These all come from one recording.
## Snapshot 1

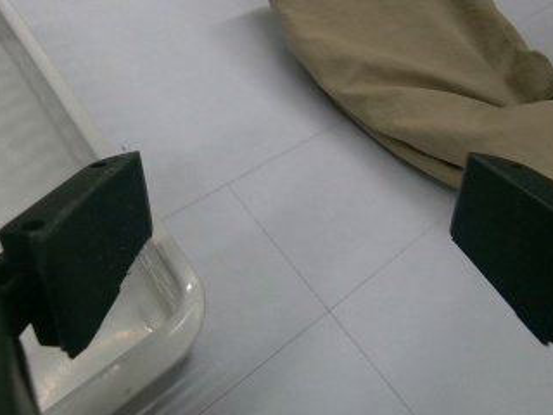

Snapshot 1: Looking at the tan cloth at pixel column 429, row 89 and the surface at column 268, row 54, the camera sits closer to the tan cloth at pixel column 429, row 89.
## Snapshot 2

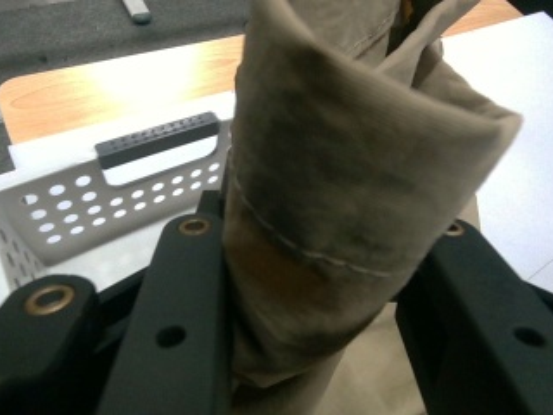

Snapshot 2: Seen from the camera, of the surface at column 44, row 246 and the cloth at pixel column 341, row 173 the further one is the surface at column 44, row 246.
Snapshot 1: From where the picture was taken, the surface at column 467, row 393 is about 17.4 centimeters away.
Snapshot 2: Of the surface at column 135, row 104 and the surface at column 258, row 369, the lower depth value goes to the surface at column 258, row 369.
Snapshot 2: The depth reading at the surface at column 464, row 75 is 48.5 centimeters.
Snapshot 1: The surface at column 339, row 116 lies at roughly 26.1 centimeters from the camera.
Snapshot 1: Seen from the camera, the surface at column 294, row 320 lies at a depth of 18.2 centimeters.
